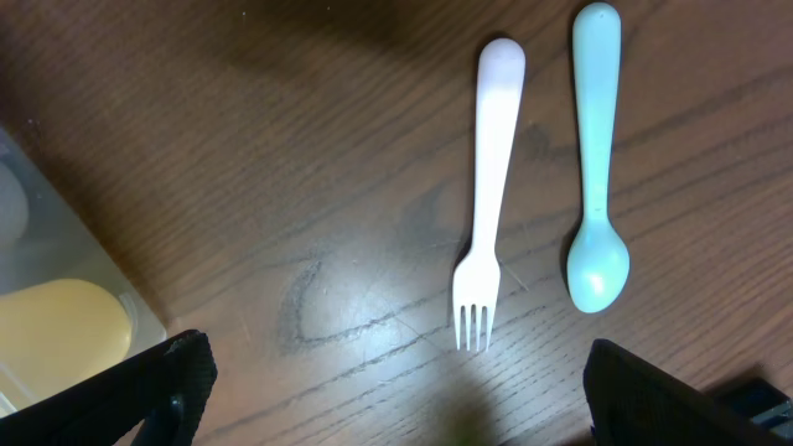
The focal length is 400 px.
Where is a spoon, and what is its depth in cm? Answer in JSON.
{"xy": [599, 259], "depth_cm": 20.9}
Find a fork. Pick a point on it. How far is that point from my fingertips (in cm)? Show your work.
Where the fingertips would meet: pixel (392, 369), depth ≈ 9.5 cm
Fork: pixel (502, 60), depth ≈ 18.5 cm
Forward = object depth − fingertip depth = 18.5 − 9.5 = 9.0 cm
Right of the fingertips ≈ 5.1 cm
Down from the fingertips ≈ -11.0 cm
Distance = √(forward² + right² + down²) = √(9.0² + 5.1² + (-11.0)²) = 15.1 cm
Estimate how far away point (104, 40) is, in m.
0.19
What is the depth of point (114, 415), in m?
0.07
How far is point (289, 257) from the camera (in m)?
0.22
